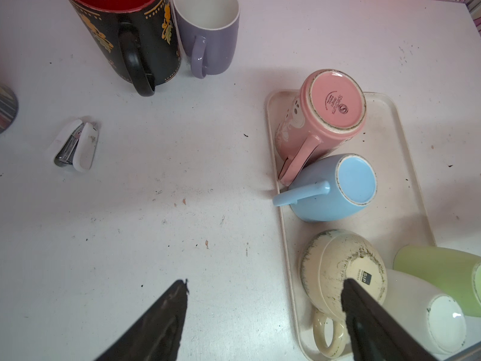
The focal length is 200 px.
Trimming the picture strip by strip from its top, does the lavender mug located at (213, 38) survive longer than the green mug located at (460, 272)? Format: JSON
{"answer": "no"}
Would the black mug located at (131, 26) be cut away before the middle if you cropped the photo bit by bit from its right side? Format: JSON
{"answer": "no"}
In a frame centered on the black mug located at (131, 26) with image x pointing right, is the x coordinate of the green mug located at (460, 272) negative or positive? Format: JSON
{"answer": "positive"}
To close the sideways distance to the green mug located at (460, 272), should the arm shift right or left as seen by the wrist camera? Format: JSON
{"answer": "right"}
